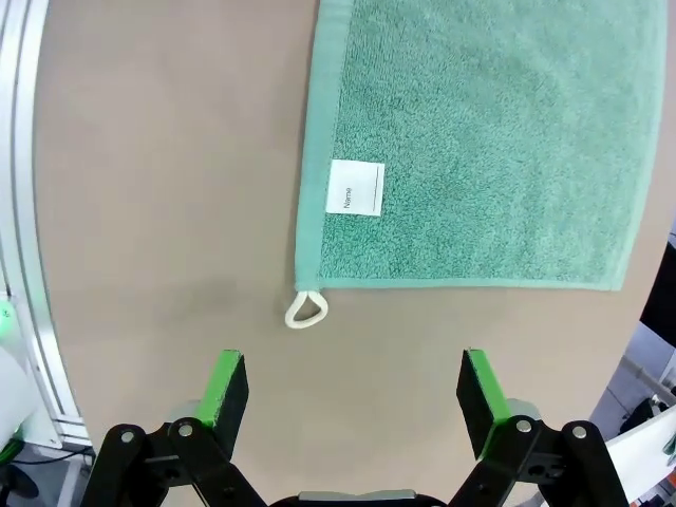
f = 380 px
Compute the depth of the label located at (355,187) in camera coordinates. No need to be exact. 0.23 m
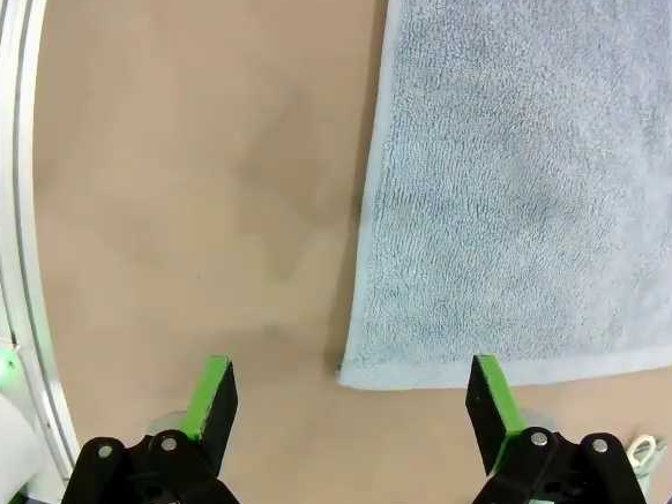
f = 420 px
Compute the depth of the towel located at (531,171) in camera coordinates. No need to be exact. 0.18 m
